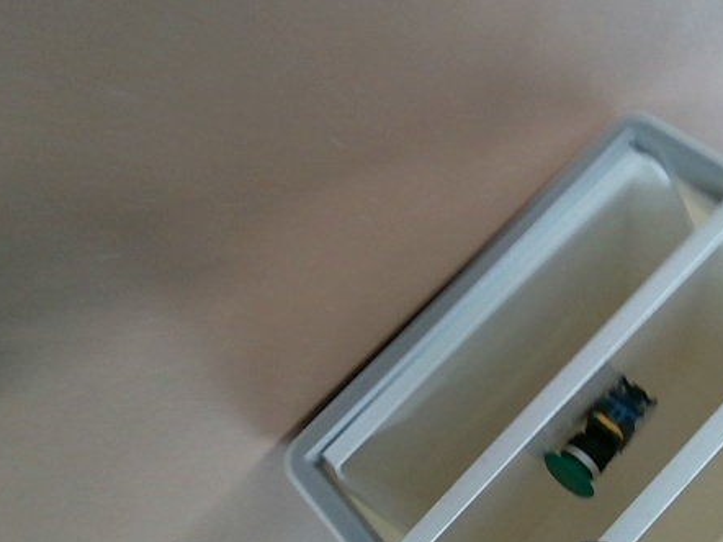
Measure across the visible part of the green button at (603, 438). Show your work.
True size ≈ 8.2 cm
Edges: (560, 484), (647, 393)
Apparent size = √((647 − 560)² + (484 − 393)²) = 126 px
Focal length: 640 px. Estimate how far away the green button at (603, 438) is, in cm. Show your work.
Depth = focal length × true size ÷ apparent size = 640 × 8.2 ÷ 126 = 41.7 cm
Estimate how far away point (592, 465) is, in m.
0.391
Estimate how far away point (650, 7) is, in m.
0.312
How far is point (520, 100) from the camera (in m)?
0.293
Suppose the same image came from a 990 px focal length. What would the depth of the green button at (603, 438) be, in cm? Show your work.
Depth = focal length × true size ÷ apparent size = 990 × 8.2 ÷ 126 = 64.4 cm
